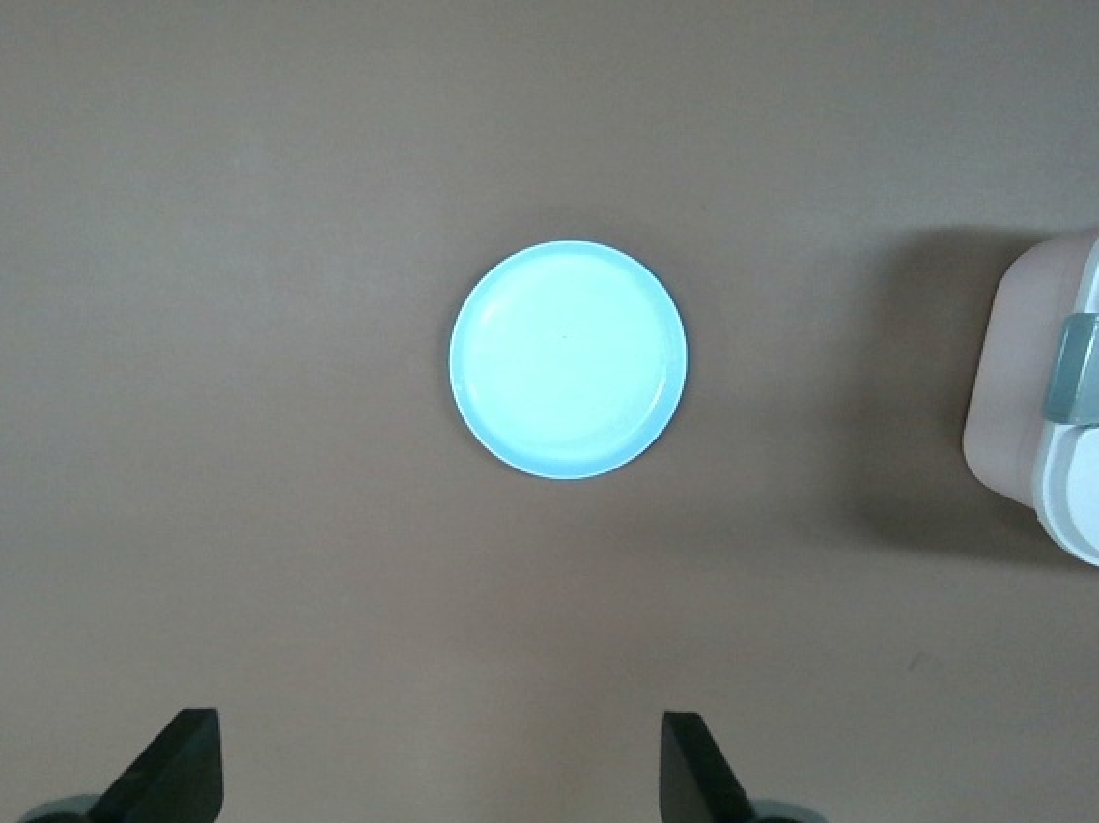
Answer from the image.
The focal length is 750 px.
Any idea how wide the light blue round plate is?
18.6 centimetres

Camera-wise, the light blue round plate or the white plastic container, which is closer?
The white plastic container

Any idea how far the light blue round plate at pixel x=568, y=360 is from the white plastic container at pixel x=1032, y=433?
32.1 centimetres

